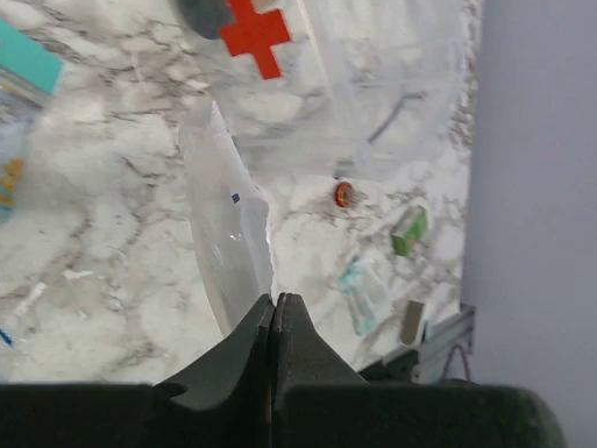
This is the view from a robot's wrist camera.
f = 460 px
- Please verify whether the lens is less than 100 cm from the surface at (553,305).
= yes
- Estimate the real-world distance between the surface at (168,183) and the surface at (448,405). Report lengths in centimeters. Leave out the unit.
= 30.5
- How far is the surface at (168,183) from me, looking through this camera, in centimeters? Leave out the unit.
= 31.7
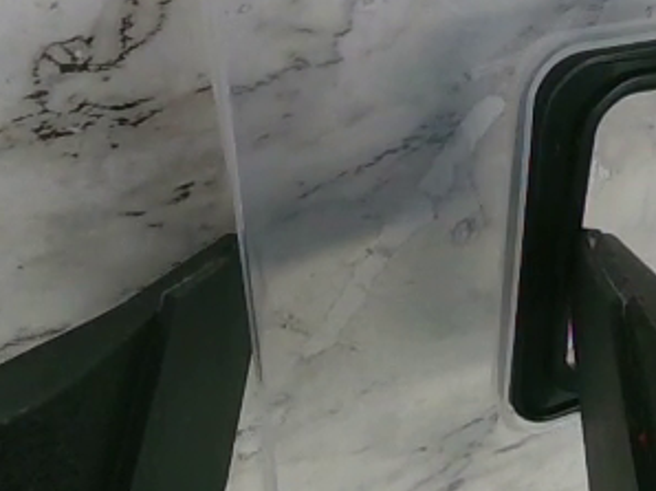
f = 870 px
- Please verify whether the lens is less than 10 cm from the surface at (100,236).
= no
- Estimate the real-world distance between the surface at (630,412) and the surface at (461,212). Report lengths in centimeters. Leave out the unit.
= 7.5
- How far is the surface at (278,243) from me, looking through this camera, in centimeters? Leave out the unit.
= 15.7
